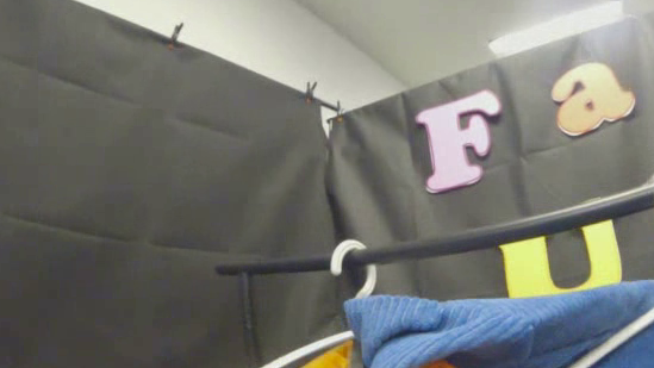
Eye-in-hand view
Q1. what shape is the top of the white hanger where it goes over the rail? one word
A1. hook

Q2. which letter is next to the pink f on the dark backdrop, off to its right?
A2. the orange letter a

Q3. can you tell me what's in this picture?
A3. clothes, including a blue ribbed garment, hang on a black rail in front of dark sheets decorated with colorful cutout letters.

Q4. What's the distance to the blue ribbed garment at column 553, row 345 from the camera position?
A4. 12.1 cm

